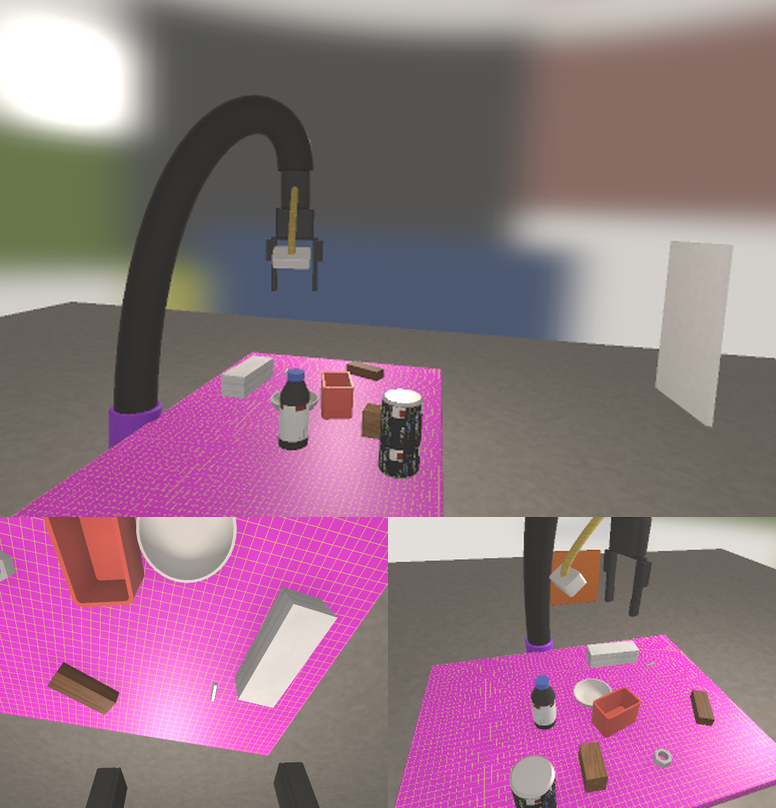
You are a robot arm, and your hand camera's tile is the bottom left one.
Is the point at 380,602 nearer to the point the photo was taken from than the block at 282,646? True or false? False.
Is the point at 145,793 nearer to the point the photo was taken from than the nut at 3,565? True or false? False.
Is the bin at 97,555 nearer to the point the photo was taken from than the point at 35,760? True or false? True.
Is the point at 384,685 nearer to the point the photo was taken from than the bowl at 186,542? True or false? False.
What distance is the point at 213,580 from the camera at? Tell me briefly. The z-distance from the camera to the point at 213,580 is 31.5 cm.
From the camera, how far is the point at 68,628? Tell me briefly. The range from the camera to the point at 68,628 is 35.9 cm.
